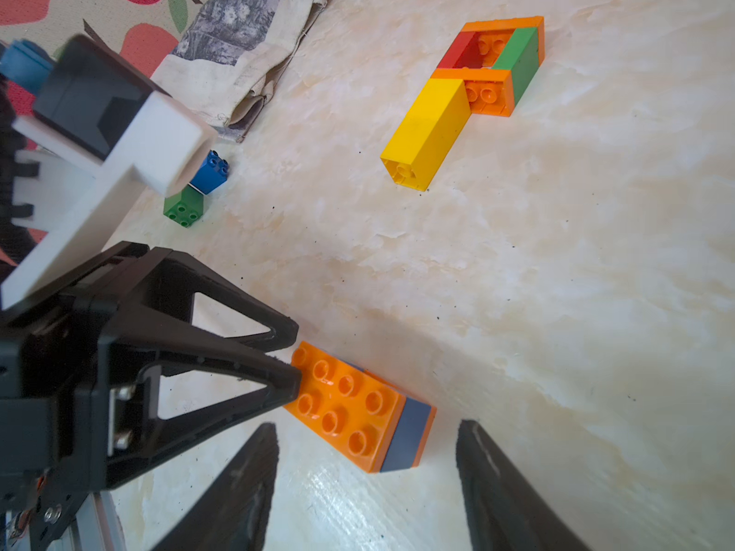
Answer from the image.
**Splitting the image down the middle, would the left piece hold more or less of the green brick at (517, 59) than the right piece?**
less

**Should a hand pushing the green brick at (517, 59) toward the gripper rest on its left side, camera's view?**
no

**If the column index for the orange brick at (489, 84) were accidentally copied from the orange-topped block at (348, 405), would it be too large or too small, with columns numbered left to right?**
too small

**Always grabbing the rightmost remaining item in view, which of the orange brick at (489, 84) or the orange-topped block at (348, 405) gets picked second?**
the orange-topped block

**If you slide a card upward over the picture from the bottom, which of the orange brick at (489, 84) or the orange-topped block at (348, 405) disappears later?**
the orange brick

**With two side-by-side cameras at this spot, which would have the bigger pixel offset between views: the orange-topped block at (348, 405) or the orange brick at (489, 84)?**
the orange-topped block

